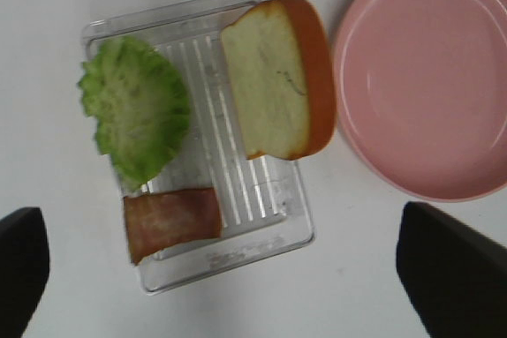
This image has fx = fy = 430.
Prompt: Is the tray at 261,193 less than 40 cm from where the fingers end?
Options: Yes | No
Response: Yes

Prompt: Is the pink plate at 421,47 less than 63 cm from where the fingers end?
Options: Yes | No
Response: Yes

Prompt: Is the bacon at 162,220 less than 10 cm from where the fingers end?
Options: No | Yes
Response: No

